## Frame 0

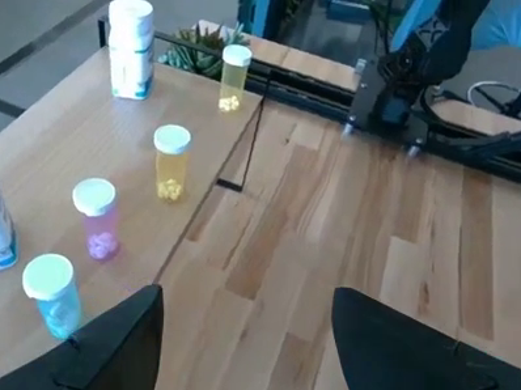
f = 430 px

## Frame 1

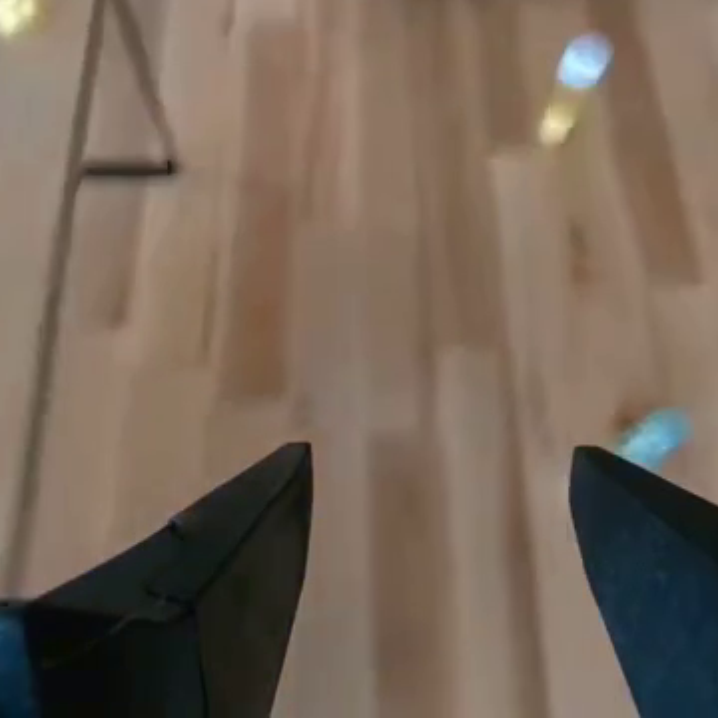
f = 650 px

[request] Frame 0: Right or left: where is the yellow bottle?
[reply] left
